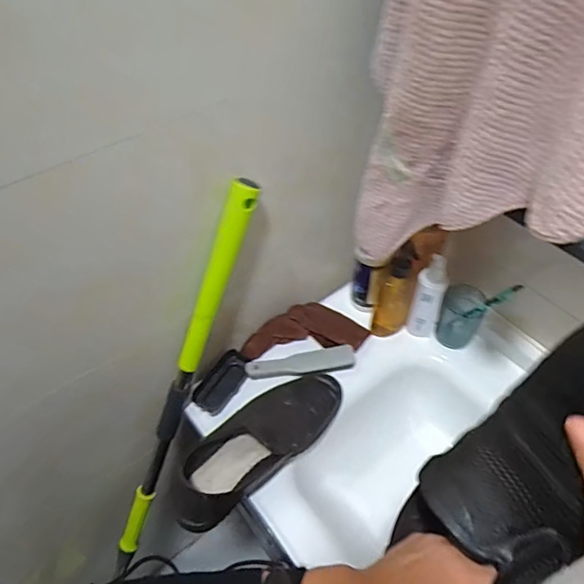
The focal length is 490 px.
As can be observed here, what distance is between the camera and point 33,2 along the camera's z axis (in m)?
0.381

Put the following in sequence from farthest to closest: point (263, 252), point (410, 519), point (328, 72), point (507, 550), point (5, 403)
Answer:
point (263, 252)
point (328, 72)
point (5, 403)
point (410, 519)
point (507, 550)

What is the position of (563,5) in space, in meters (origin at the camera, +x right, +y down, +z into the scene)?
(0.214, -0.226, 0.383)

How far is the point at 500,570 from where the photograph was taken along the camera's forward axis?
1.112ft

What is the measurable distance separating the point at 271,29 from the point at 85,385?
1.915 feet

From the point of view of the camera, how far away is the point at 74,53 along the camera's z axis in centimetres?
44.7

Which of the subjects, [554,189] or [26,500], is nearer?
[554,189]

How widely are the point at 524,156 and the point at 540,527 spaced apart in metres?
0.340

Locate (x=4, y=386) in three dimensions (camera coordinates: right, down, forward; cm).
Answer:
(-37.2, 12.2, 62.8)

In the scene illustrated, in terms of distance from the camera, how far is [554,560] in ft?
1.080

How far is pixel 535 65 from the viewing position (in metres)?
0.423

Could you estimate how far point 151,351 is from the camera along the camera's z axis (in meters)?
0.807

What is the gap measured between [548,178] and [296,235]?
484mm

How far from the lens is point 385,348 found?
84.1 centimetres

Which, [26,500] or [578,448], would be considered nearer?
[578,448]

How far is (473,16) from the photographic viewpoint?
0.440m

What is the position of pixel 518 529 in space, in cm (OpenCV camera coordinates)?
(15.6, 16.4, 33.4)

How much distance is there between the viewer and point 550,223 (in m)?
0.406

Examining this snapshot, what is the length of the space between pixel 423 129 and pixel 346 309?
39.6cm

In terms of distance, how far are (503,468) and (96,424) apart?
2.229 ft

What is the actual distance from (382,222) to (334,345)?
279 millimetres

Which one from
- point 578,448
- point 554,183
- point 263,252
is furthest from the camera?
point 263,252

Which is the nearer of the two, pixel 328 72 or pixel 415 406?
pixel 328 72
